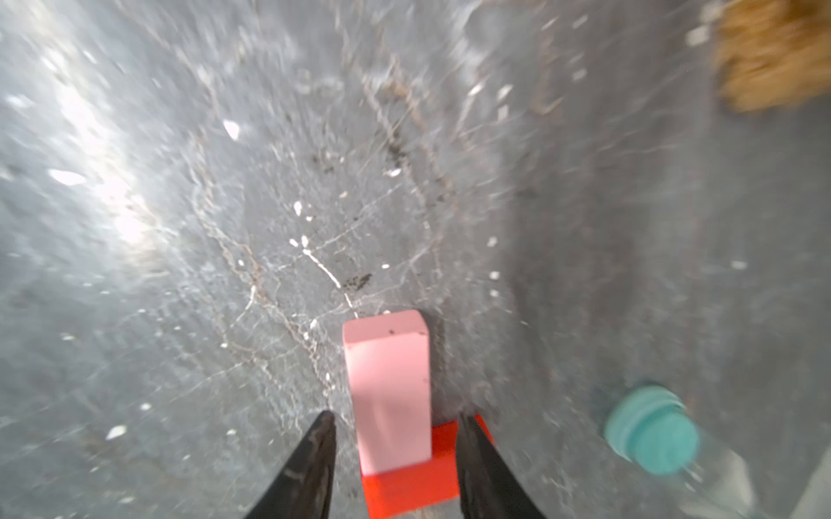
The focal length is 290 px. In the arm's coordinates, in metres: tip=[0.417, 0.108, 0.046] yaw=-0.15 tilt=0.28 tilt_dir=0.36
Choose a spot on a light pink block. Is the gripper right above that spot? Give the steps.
Light pink block: at (389, 387)
Spot straight below the gripper: (392, 392)
Gap right in the picture ≈ 0.000 m
Gap up in the picture ≈ 0.003 m
Picture right, in the arm's axes = (cos(yaw), sin(yaw)) = (cos(-0.15), sin(-0.15)) = (0.989, -0.149)
Picture up, in the arm's axes = (-sin(yaw), cos(yaw)) = (0.149, 0.989)
Move = gap right * picture right + gap up * picture up = 0.000 * (0.989, -0.149) + 0.003 * (0.149, 0.989) = (0.000, 0.003) m
Target = tip + move = (0.417, 0.108) + (0.000, 0.003) = (0.417, 0.111) m
Distance to move = sqrt(0.000^2 + 0.003^2) = 0.003 m
Lined up (within 0.02 m)? 0.003 < 0.02, so yes
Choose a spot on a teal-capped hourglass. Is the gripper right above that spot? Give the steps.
Teal-capped hourglass: at (652, 435)
Spot straight below the gripper: (392, 392)
Gap right in the picture ≈ 0.132 m
Gap up in the picture ≈ -0.045 m
Picture right, in the arm's axes = (cos(yaw), sin(yaw)) = (cos(-0.15), sin(-0.15)) = (0.989, -0.149)
Picture up, in the arm's axes = (-sin(yaw), cos(yaw)) = (0.149, 0.989)
Move = gap right * picture right + gap up * picture up = 0.132 * (0.989, -0.149) + (-0.045) * (0.149, 0.989) = (0.124, -0.064) m
Target = tip + move = (0.417, 0.108) + (0.124, -0.064) = (0.541, 0.044) m
Distance to move = sqrt(0.124^2 + (-0.064)^2) = 0.140 m
Lined up (within 0.02 m)? 0.140 >= 0.02, so no
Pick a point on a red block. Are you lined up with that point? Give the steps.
Red block: at (414, 480)
Spot straight below the gripper: (392, 392)
Gap right in the picture ≈ 0.010 m
Gap up in the picture ≈ -0.045 m
Picture right, in the arm's axes = (cos(yaw), sin(yaw)) = (cos(-0.15), sin(-0.15)) = (0.989, -0.149)
Picture up, in the arm's axes = (-sin(yaw), cos(yaw)) = (0.149, 0.989)
Move = gap right * picture right + gap up * picture up = 0.010 * (0.989, -0.149) + (-0.045) * (0.149, 0.989) = (0.003, -0.046) m
Target = tip + move = (0.417, 0.108) + (0.003, -0.046) = (0.420, 0.062) m
Distance to move = sqrt(0.003^2 + (-0.046)^2) = 0.046 m
Lined up (within 0.02 m)? 0.046 >= 0.02, so no
